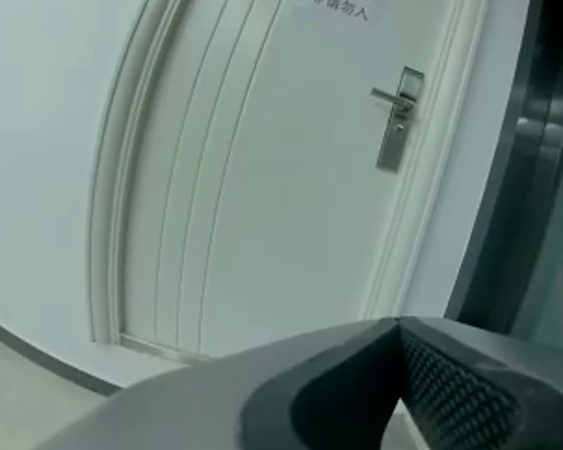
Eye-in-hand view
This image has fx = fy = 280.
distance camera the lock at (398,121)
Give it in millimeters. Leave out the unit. 771
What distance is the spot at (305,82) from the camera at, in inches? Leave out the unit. 31
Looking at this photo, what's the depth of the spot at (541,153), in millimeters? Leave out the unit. 619
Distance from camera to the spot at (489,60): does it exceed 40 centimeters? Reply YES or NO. YES
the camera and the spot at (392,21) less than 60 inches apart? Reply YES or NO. YES
